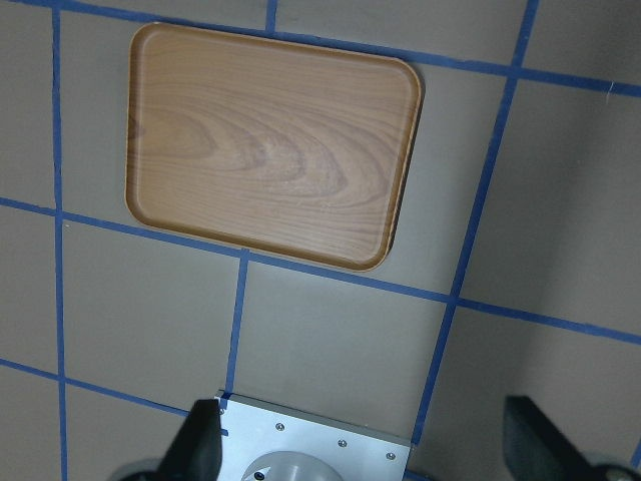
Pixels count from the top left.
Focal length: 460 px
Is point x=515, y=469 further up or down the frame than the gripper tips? down
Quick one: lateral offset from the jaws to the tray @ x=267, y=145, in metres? left: 0.072 m
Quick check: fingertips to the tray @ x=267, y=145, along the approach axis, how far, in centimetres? 34.9 cm
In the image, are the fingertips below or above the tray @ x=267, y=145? below
